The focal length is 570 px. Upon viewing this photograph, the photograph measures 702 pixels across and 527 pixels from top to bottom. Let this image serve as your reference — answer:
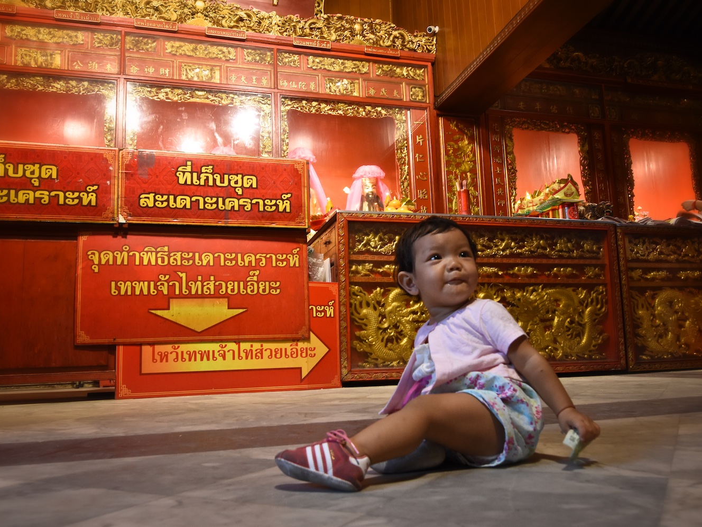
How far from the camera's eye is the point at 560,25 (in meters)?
4.04

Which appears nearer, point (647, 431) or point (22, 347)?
point (647, 431)

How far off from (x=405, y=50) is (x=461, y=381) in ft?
18.3

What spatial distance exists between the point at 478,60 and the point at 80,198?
346 centimetres

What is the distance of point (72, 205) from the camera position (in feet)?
10.1

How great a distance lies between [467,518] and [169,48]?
5.78 m

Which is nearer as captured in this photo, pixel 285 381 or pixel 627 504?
pixel 627 504

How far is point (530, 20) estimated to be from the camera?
4.03m

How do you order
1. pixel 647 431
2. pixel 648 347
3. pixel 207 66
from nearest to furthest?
pixel 647 431, pixel 648 347, pixel 207 66

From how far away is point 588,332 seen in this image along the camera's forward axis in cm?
381

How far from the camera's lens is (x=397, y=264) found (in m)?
1.33

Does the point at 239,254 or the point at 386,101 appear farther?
the point at 386,101

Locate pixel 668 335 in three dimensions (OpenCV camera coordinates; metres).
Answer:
(2.24, 0.51, 3.95)

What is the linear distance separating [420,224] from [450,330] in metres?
0.24

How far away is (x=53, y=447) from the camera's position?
147 cm

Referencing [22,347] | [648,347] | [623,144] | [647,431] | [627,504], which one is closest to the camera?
[627,504]

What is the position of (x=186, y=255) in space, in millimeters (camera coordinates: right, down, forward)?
(-919, -46, 3184)

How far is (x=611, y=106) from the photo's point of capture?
6.71m

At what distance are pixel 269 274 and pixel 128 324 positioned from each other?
0.80 metres

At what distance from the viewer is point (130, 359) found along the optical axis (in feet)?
9.94

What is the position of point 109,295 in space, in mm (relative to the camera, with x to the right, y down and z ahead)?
(-1290, 171, 3051)

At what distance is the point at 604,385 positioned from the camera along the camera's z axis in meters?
2.89

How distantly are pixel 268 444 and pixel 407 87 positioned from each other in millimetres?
5313
